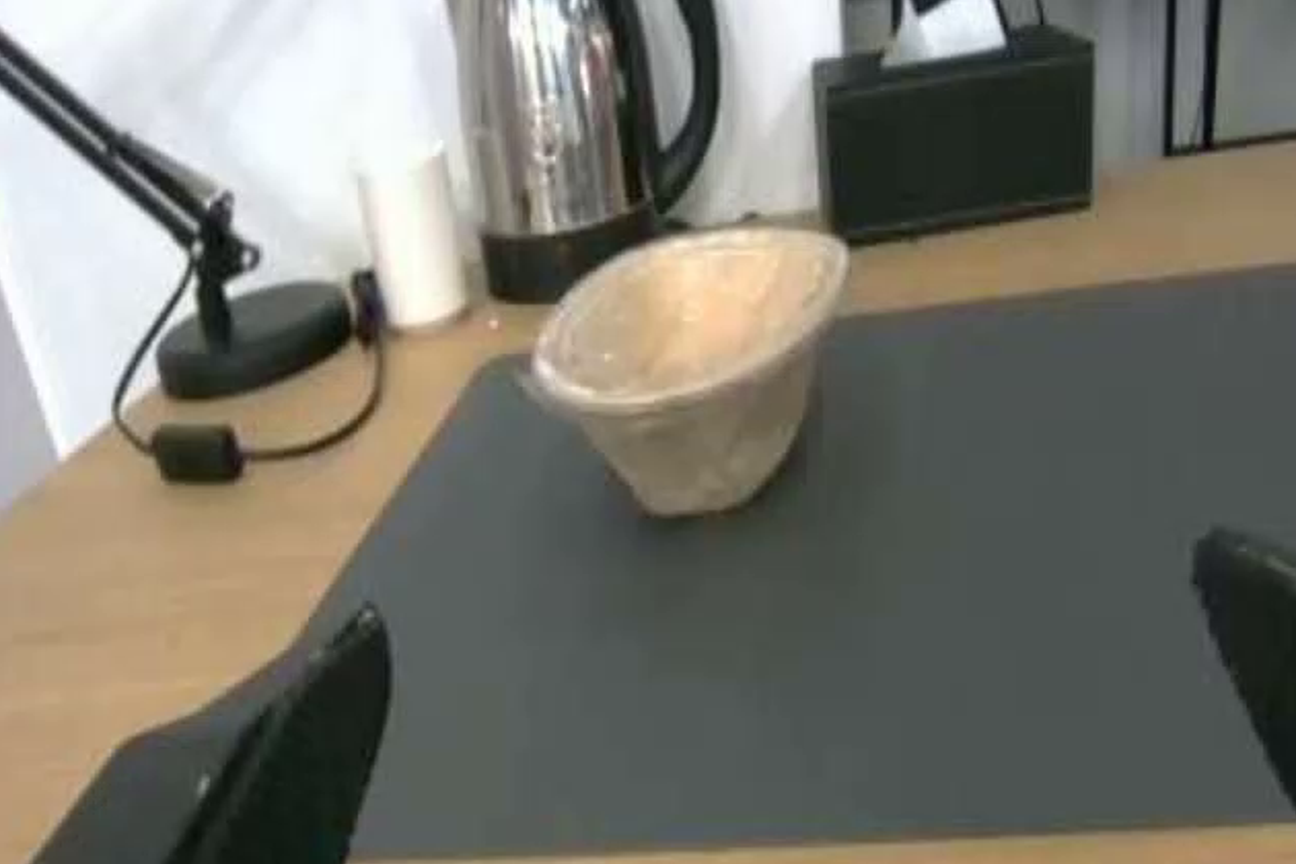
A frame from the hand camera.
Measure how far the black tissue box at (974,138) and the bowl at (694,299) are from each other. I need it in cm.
approx. 30.9 cm
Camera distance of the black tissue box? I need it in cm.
approx. 75.7 cm
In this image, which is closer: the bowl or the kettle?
the bowl
